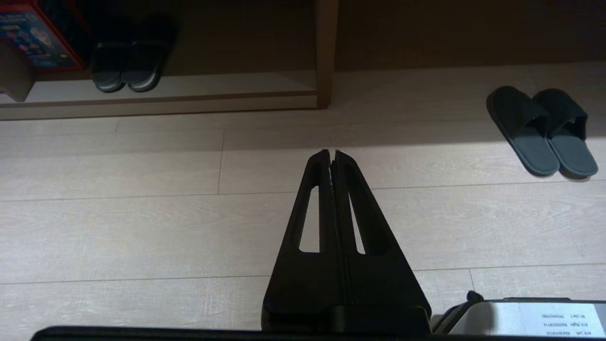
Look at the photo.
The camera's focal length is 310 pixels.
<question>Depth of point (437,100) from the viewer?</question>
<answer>0.875 meters</answer>
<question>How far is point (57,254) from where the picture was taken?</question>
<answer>0.703 meters</answer>
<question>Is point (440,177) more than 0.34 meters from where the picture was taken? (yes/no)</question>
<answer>yes</answer>
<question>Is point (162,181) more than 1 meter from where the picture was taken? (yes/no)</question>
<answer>no</answer>
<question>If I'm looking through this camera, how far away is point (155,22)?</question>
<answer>0.894 meters</answer>
